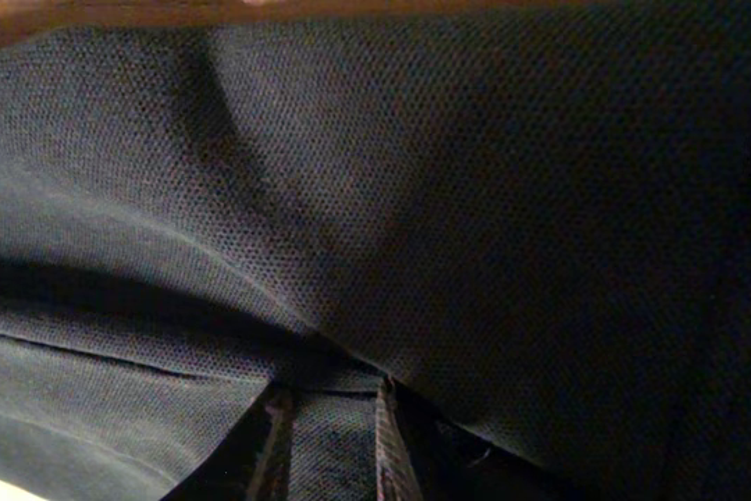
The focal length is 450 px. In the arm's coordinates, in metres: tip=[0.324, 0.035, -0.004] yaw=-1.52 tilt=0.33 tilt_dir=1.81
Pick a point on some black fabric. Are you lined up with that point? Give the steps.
Black fabric: pixel (462, 196)
Spot straight below the gripper: (335, 414)
Gap right in the image ≈ 0.019 m
Gap up in the image ≈ 0.050 m
Image right, in the arm's axes = (cos(yaw), sin(yaw)) = (cos(-1.52), sin(-1.52)) = (0.051, -0.999)
Image up, in the arm's axes = (-sin(yaw), cos(yaw)) = (0.999, 0.051)
Move = gap right · image right + gap up · image up = 0.019 · (0.051, -0.999) + 0.050 · (0.999, 0.051) = (0.051, -0.016) m
Goal = tip + move = (0.324, 0.035) + (0.051, -0.016) = (0.375, 0.019) m
Distance to move = √(0.051² + (-0.016)²) = 0.053 m
Lined up (within 0.02 m)? 0.053 ≥ 0.02, so no
